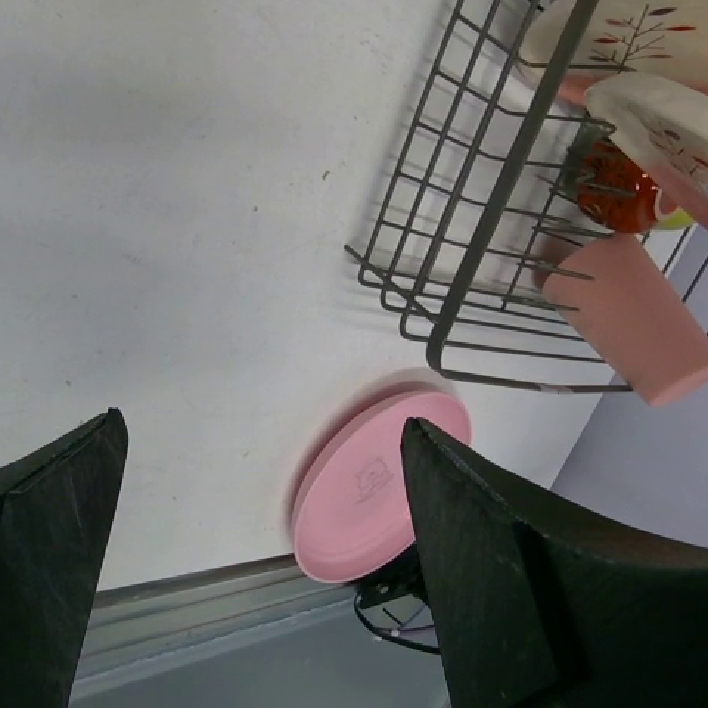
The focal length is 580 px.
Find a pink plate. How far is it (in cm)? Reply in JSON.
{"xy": [351, 522], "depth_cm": 53.3}
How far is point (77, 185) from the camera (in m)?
0.271
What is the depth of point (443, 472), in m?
0.113
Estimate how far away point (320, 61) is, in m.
0.311
